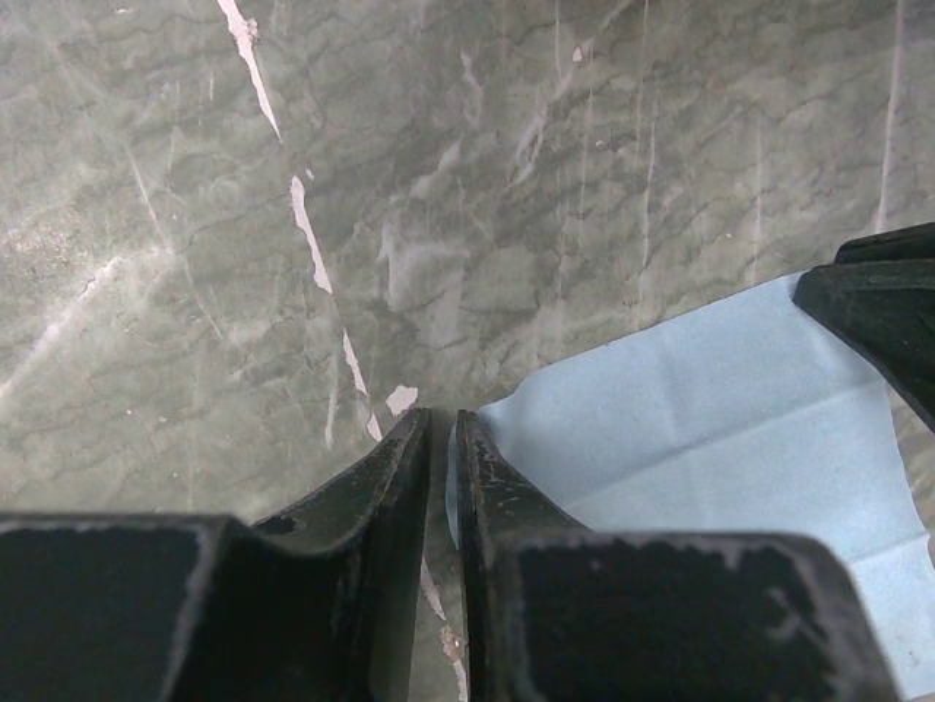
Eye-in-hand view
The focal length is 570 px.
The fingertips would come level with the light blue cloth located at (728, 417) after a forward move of 12 mm.
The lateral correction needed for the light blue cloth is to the right.
